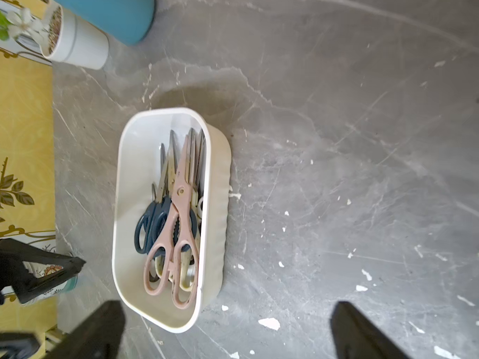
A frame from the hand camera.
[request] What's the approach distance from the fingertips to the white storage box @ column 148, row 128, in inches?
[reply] 10.7 inches
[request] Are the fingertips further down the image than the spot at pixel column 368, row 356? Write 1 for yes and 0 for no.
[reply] 0
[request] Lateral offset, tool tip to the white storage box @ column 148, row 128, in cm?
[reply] Left: 10.9 centimetres
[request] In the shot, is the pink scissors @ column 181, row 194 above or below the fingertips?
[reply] Above
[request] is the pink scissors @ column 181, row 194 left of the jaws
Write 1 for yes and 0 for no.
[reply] 1
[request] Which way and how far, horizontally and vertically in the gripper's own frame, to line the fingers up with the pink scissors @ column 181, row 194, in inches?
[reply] Left: 2.2 inches; down: 2.6 inches
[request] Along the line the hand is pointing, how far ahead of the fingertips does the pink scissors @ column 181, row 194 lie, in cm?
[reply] 20.1 centimetres
